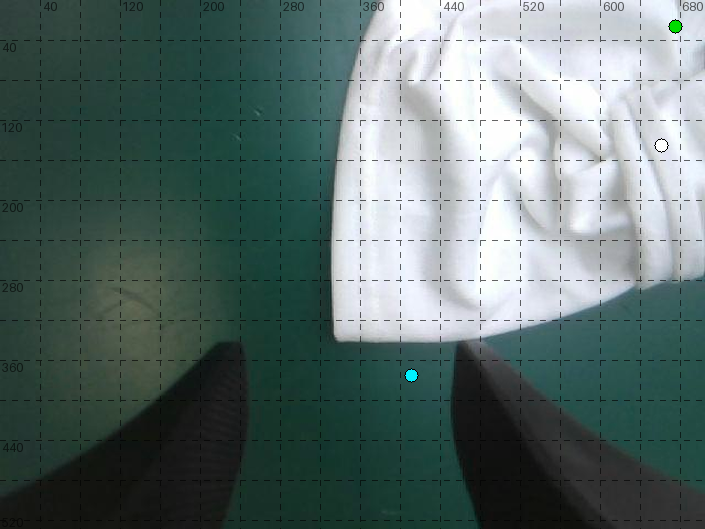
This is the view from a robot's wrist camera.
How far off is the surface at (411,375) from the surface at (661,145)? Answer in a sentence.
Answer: The distance is about 13.5 cm.
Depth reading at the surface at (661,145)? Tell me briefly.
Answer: Maybe 20.5 cm.
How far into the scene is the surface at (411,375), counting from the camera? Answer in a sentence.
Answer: The surface at (411,375) sits about 24.1 cm away.
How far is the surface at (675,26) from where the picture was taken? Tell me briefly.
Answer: Somewhere near 22.4 cm.
